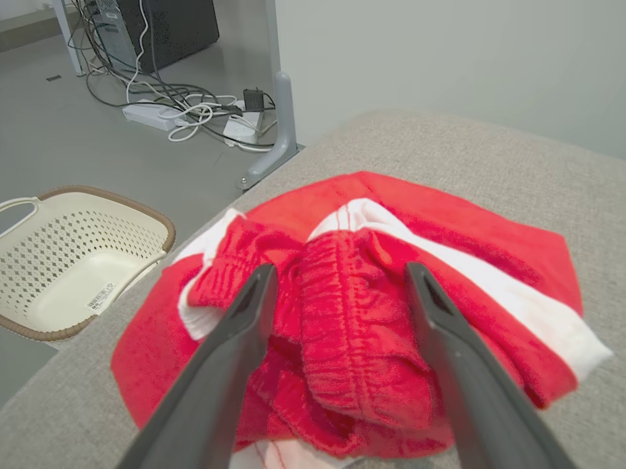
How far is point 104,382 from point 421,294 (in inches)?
6.01

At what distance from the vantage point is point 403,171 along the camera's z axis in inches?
9.68

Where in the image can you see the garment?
[486, 261]

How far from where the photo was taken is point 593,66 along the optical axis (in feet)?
1.350

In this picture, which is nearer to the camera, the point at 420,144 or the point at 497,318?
the point at 497,318

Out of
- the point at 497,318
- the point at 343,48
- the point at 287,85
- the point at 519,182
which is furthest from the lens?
the point at 287,85

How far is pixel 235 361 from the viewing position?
73mm

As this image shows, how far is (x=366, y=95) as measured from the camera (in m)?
0.644

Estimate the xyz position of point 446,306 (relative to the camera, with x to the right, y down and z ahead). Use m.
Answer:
(0.034, 0.018, 0.078)

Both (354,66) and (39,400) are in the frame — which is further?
(354,66)

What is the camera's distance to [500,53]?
0.470 m

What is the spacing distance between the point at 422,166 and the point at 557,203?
0.100 metres

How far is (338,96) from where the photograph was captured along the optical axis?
684 mm

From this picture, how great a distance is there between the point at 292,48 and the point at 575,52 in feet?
1.652

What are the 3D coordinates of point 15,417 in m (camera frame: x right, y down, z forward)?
(-0.133, 0.082, 0.146)

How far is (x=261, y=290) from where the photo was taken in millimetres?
92

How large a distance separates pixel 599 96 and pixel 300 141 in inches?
23.99

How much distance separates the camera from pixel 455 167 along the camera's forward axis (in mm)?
245
